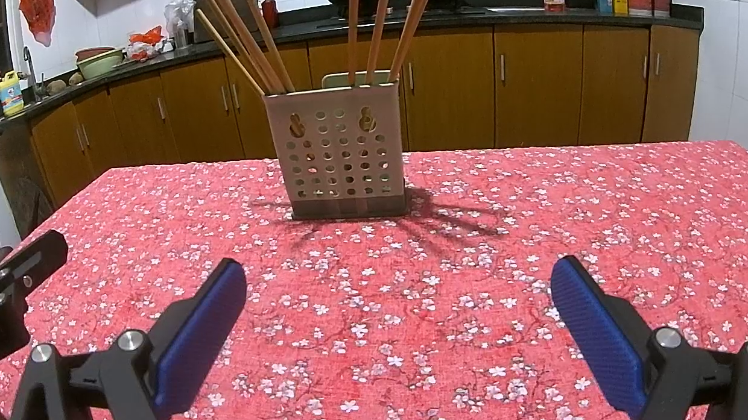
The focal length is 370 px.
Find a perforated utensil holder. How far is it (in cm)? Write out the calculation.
Position in the image: (339, 137)
Opposite edges: (279, 158), (401, 148)
Apparent size = √((401 − 279)² + (158 − 148)²) = 122 px
Actual size ≈ 12.7 cm
Distance from the camera = focal length × actual size ÷ apparent size = 370 × 12.7 ÷ 122 = 38.5 cm
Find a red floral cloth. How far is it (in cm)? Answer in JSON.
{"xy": [399, 387], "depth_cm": 20.3}
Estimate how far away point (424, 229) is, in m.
0.364
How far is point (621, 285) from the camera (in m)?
0.255
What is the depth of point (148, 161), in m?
1.612
